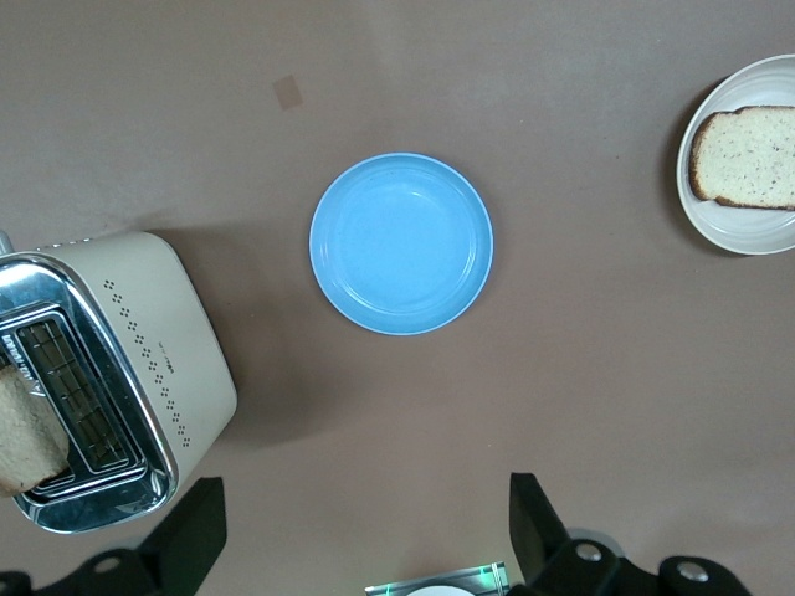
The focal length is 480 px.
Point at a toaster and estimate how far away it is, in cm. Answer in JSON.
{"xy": [150, 349], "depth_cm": 42.9}
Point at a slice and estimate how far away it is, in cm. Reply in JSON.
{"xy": [745, 154], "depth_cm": 50.0}
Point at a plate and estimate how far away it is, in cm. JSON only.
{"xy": [714, 229], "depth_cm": 52.5}
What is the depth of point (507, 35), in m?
0.489
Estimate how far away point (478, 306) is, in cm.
56.1
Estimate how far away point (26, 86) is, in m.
0.504
